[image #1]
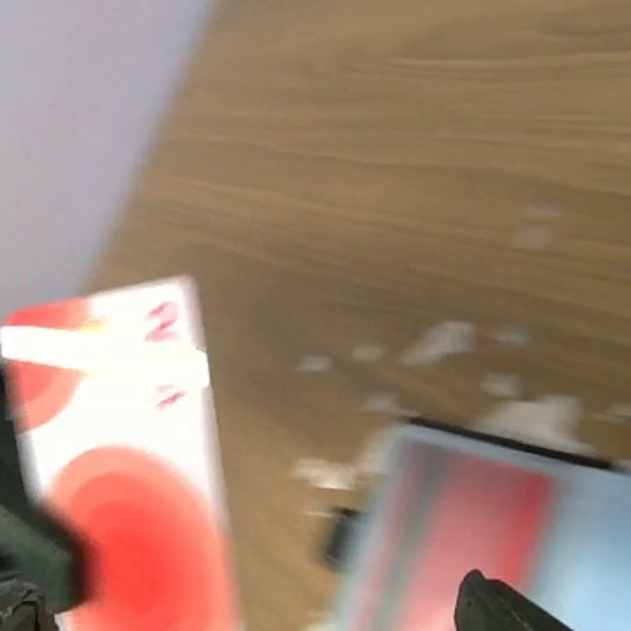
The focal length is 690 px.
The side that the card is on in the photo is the left.
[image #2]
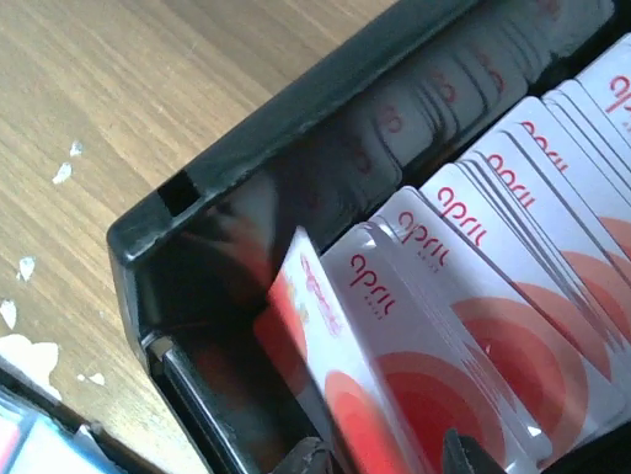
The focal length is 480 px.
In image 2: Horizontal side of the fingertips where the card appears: right
